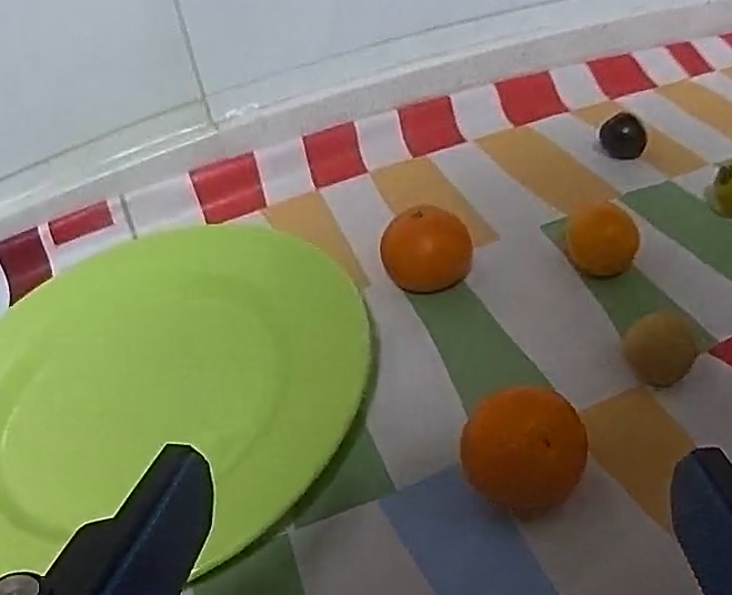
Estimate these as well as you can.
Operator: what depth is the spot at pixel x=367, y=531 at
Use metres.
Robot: 0.218
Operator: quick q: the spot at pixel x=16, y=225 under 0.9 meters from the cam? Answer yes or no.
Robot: yes
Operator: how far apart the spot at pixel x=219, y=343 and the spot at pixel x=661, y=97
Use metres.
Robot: 0.336
